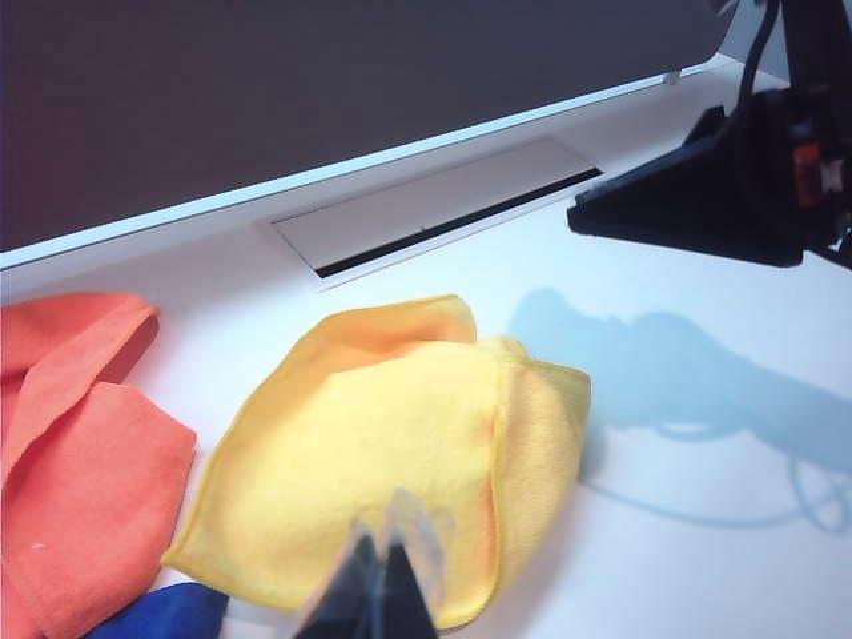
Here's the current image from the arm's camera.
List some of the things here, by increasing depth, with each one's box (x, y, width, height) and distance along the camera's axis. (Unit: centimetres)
red cloth: [1, 293, 195, 346]; 33.2 cm
yellow cloth: [164, 296, 426, 332]; 34.5 cm

